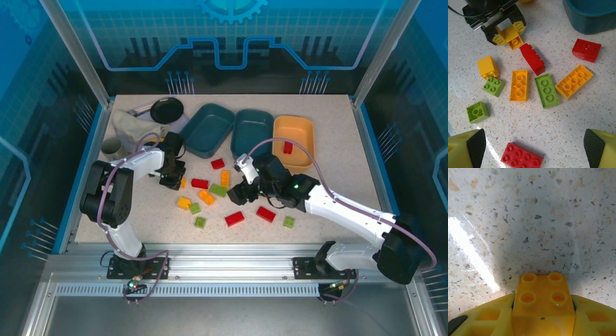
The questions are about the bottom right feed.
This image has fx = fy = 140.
<question>What's the camera depth reading for the yellow square lego @ column 544, row 303?</question>
<answer>Maybe 0.071 meters.</answer>
<question>So how far away from us is the counter @ column 576, row 217 in this picture?</question>
<answer>The camera is 0.076 meters from the counter @ column 576, row 217.</answer>
<question>Where along the depth axis is the point at column 530, row 242, counting from the camera?</question>
<answer>Somewhere near 0.082 meters.</answer>
<question>Find the depth of the point at column 586, row 250.</question>
<answer>It's 0.087 meters away.</answer>
<question>What's the distance to the point at column 542, row 328 from the camera position?</question>
<answer>That's 0.068 meters.</answer>
